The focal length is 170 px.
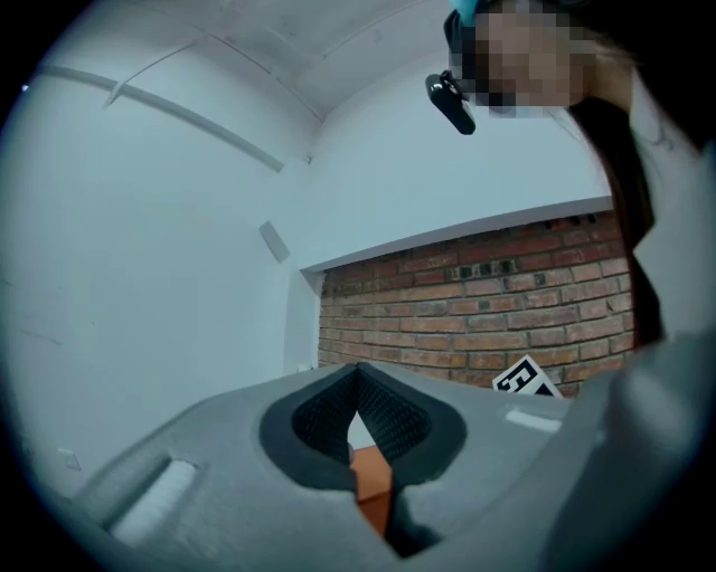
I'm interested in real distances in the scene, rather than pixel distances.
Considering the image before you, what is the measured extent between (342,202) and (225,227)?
1.984ft

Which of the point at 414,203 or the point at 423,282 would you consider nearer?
the point at 414,203

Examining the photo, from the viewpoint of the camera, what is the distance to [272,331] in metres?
0.819

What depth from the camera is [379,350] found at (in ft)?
2.174

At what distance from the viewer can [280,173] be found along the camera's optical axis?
0.986 metres

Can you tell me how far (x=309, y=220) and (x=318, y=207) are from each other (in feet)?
0.305

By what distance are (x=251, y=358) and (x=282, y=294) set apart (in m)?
0.356

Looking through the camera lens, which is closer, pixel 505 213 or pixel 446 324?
pixel 505 213

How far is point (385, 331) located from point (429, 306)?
0.662ft

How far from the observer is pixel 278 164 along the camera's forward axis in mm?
936

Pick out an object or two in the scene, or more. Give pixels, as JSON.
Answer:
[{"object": "orange container", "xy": [374, 478]}]

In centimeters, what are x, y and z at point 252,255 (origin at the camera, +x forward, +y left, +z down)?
(80.3, 55.4, -15.1)

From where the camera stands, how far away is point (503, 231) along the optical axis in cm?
45.8

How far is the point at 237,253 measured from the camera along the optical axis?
0.741 meters

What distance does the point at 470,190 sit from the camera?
42.6 cm

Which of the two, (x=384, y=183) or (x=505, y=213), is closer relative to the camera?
(x=505, y=213)

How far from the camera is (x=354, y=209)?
714 millimetres

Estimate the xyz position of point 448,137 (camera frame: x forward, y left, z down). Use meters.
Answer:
(0.497, -0.360, -0.581)
